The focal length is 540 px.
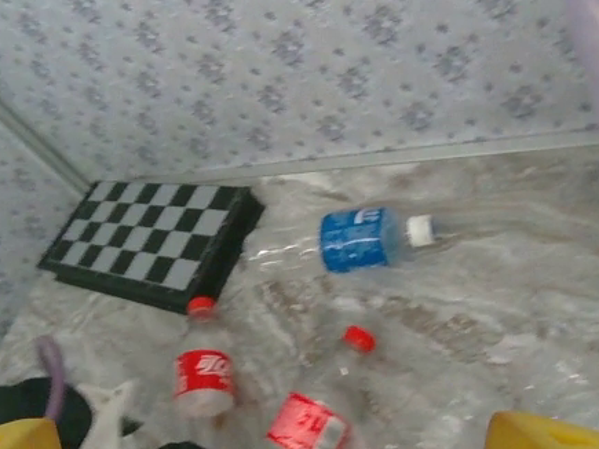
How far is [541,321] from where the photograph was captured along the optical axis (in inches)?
18.80

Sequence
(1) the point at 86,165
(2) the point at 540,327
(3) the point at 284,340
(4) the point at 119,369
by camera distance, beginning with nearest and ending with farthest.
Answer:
1. (2) the point at 540,327
2. (3) the point at 284,340
3. (4) the point at 119,369
4. (1) the point at 86,165

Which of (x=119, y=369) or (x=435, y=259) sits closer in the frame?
(x=435, y=259)

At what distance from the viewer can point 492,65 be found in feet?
1.874

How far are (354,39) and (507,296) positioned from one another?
1.021 ft

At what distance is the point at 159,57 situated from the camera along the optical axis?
69.8 centimetres

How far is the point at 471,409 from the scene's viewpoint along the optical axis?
0.458 metres

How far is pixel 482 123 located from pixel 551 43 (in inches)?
4.82

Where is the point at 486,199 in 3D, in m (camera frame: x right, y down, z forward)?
(0.198, -0.027, 0.583)

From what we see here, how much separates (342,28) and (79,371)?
0.546 meters

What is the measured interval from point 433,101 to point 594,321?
11.68 inches

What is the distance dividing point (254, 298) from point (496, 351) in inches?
11.09

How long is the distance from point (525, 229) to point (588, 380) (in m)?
0.161

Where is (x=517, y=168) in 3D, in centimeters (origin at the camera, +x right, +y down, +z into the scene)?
(23.2, -5.9, 59.0)

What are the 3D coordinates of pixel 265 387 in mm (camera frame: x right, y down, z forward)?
(-37, 172, 560)

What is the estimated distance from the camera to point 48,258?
0.829m

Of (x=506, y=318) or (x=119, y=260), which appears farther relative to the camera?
(x=119, y=260)

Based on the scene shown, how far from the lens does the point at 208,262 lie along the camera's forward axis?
0.656 metres

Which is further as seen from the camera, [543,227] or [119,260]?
[119,260]

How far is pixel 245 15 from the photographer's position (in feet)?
1.989

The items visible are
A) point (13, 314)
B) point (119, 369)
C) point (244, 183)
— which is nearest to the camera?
point (119, 369)

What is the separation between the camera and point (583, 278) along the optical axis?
48.5 centimetres

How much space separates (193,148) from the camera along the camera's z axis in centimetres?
84.2
